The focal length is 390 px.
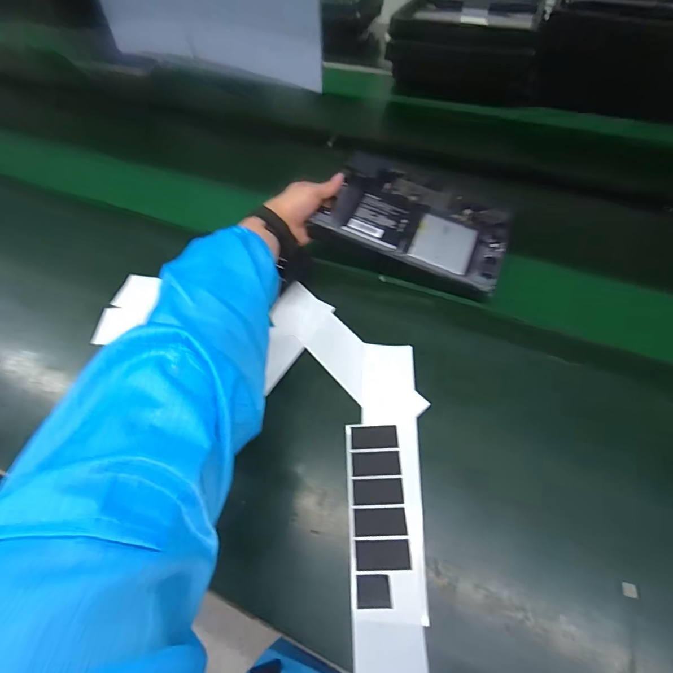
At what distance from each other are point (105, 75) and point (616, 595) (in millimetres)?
1474

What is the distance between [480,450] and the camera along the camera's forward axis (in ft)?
1.302

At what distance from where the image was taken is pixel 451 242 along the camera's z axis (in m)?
0.525

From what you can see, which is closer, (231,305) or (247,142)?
(231,305)

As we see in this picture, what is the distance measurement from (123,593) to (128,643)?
0.053 feet

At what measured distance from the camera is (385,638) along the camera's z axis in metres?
0.314

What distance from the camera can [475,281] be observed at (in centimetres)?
48.9

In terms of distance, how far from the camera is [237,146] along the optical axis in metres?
1.129

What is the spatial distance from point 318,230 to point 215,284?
225 mm

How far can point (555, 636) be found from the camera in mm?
310

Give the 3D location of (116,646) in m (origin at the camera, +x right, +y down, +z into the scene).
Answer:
(-0.077, 0.108, 0.135)

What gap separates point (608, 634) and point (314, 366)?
349 millimetres

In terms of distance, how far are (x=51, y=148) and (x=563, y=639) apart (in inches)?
55.91

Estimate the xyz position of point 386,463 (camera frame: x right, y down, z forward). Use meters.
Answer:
(0.050, 0.127, 0.390)

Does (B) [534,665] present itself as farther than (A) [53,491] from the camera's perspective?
Yes

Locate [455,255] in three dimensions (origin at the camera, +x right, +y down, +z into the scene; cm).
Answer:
(15.7, -10.7, 51.2)

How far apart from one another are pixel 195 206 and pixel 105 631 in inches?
47.34

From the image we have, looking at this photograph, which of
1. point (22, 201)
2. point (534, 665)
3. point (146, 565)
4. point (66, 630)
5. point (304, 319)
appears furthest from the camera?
point (22, 201)

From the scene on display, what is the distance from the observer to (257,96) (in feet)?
3.491

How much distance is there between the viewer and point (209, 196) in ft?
3.851

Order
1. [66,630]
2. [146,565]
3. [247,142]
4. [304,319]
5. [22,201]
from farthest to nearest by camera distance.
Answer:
[247,142] > [22,201] > [304,319] > [146,565] > [66,630]

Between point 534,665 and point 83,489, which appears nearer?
point 83,489

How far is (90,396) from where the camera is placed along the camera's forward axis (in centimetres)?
24.4
